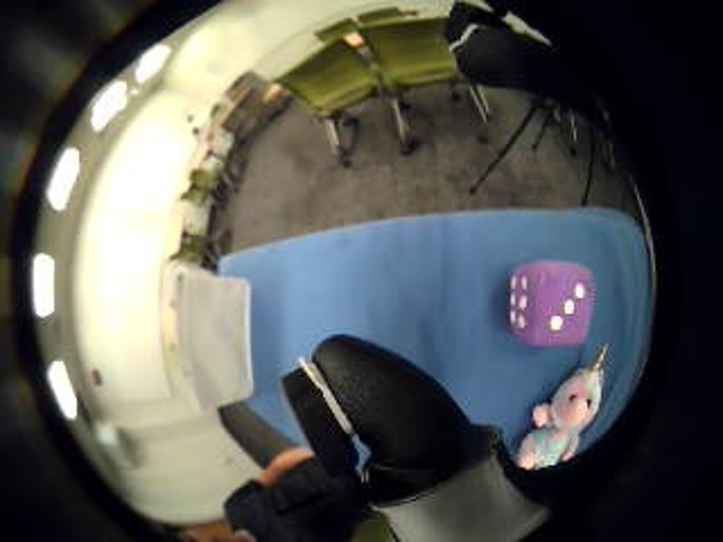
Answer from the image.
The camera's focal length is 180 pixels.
The spot at (297,123) appears at a camera distance of 188 centimeters.
The spot at (437,348) appears at a camera distance of 18 centimeters.
The spot at (344,127) appears at a camera distance of 137 centimeters.
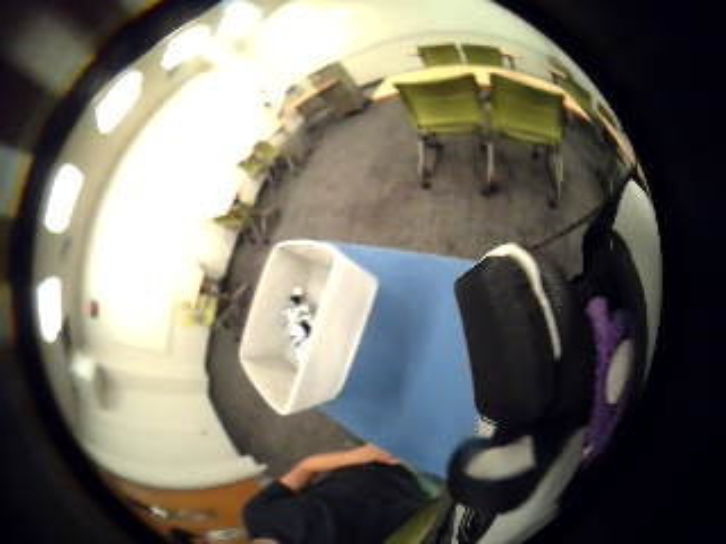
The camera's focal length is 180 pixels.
The spot at (284,275) appears at a camera distance of 48 centimeters.
The spot at (314,336) appears at a camera distance of 30 centimeters.
The spot at (398,187) appears at a camera distance of 144 centimeters.
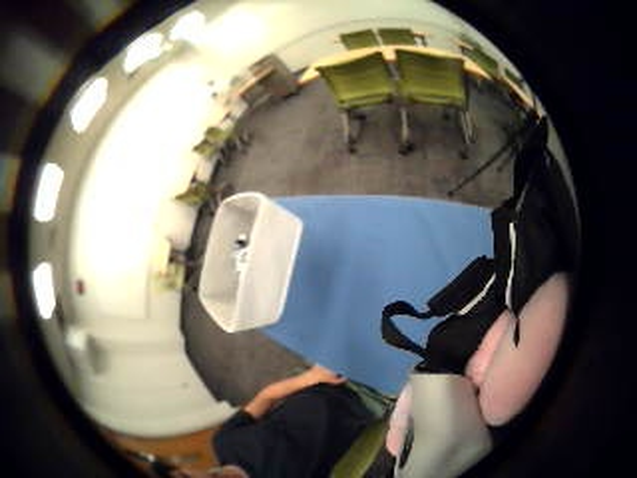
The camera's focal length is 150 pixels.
The spot at (343,299) appears at a camera distance of 33 centimeters.
The spot at (331,313) appears at a camera distance of 33 centimeters.
The spot at (361,152) appears at a camera distance of 124 centimeters.
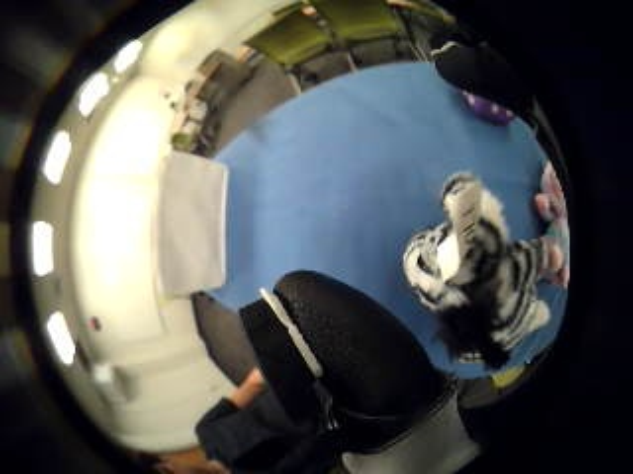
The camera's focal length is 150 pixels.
The spot at (271,162) appears at a camera distance of 27 centimeters.
The spot at (384,299) appears at a camera distance of 14 centimeters.
The spot at (266,127) appears at a camera distance of 29 centimeters.
